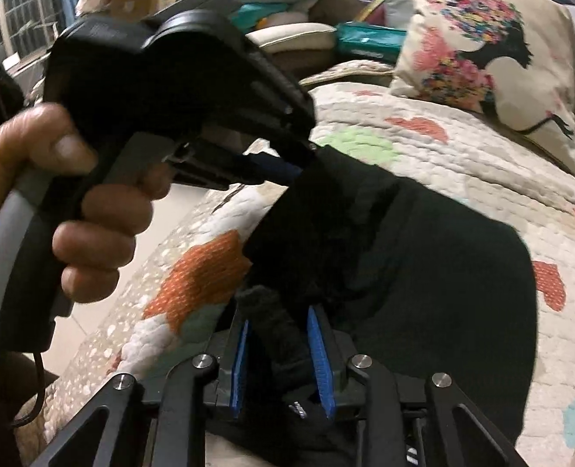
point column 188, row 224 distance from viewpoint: 264 mm
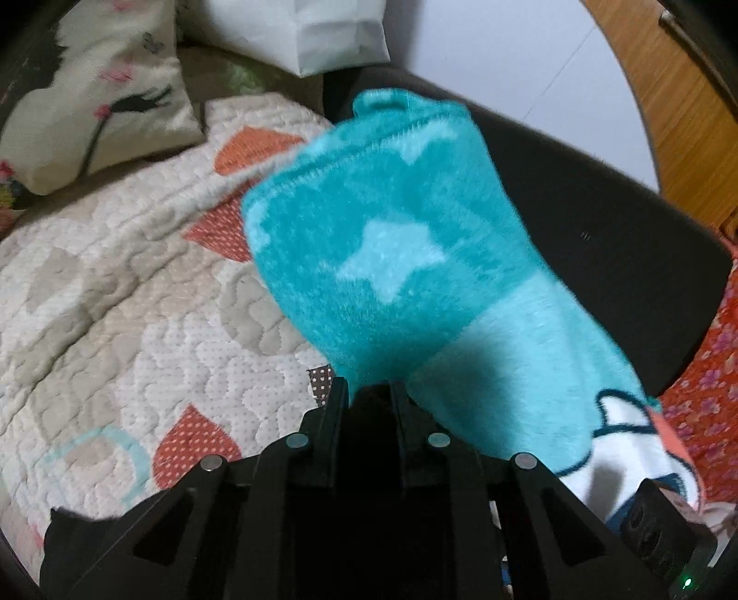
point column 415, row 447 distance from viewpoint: 77 mm
